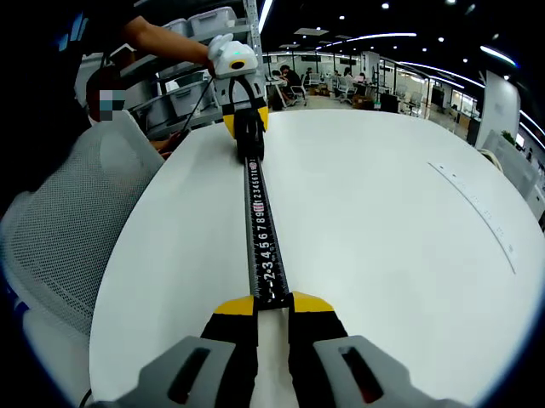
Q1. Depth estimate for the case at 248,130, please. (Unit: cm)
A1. 26.4

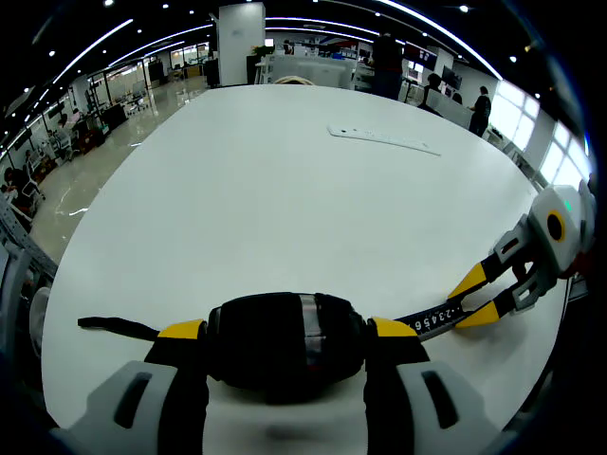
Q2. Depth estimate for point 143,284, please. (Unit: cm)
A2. 15.2

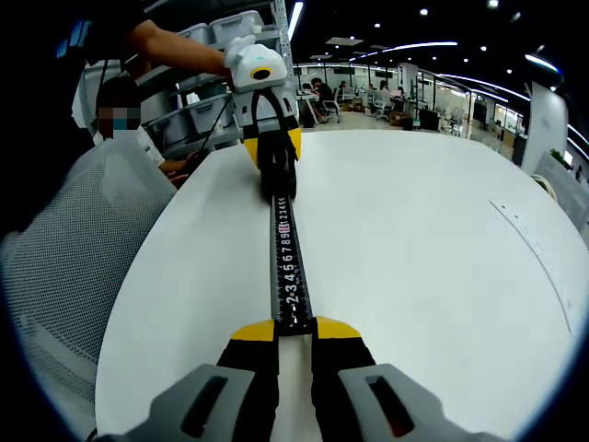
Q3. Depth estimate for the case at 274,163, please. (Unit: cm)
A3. 23.5

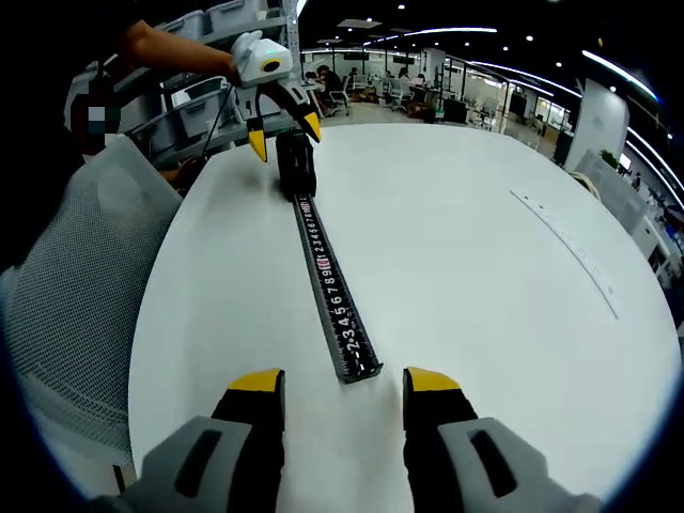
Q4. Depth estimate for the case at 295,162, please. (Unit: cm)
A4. 25.6

